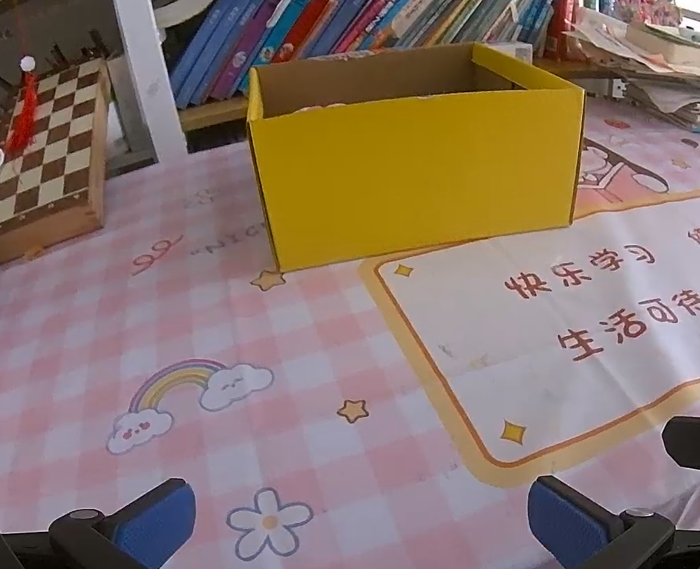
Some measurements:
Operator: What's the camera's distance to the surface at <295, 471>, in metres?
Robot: 0.240m
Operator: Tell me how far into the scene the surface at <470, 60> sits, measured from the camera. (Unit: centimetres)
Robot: 51.2cm
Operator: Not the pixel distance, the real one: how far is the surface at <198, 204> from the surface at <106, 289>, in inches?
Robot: 5.6in
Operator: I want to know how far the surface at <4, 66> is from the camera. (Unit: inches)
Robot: 28.3in
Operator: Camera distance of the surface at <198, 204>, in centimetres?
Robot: 50.4cm
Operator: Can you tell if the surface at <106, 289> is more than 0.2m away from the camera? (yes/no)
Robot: Yes
